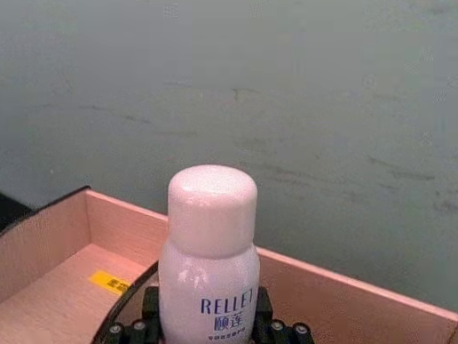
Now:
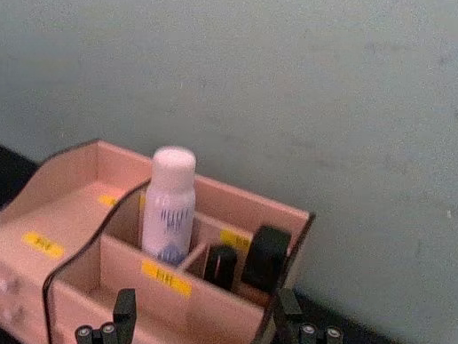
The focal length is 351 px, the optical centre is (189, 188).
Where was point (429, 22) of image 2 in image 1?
out of view
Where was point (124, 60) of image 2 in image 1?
[119, 68]
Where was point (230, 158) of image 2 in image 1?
[286, 200]
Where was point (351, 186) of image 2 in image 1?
out of view
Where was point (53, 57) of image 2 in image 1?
[30, 73]
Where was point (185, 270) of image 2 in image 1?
out of view
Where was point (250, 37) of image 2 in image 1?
[315, 7]
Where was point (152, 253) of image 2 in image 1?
out of view
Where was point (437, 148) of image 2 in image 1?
out of view
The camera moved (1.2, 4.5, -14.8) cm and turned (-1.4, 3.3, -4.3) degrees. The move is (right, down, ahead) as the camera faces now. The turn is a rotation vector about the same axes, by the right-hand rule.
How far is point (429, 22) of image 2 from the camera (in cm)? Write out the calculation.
Same point in image 1: out of view, so can't triangulate
Estimated depth: about 28.9 cm
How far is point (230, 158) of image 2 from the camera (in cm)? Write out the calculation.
Same point in image 1: (286, 200)
Lens distortion: small
With the camera's turn undone = (286, 200) rotated by (1.4, -3.3, 4.3) degrees = (264, 198)
Disparity in y = 198 - 158 = 40 px
Pixels from centre = 198 - 188 = 10 px
Depth = (focal length * move down - pixels from centre * move ahead) / disparity = (351 * 4.5 - 10 * (-14.8)) / 40 = (1579.5 - (-148)) / 40 = 1727.5 / 40 = 43.2 cm
